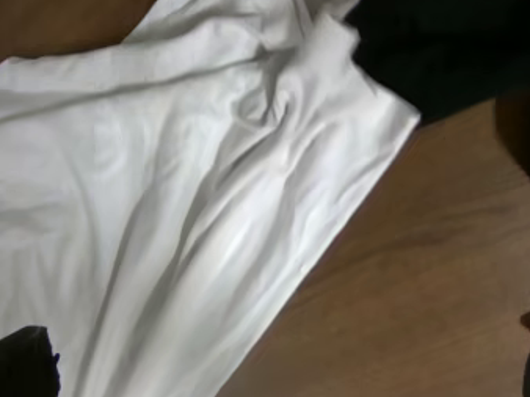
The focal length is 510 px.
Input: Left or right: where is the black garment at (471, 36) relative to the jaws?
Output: right
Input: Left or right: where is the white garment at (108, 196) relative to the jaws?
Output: left
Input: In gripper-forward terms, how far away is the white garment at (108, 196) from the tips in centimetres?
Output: 29.9cm
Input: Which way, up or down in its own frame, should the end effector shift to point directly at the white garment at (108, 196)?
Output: down
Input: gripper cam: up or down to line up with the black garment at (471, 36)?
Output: up
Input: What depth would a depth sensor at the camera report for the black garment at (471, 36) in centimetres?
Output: 32.6cm
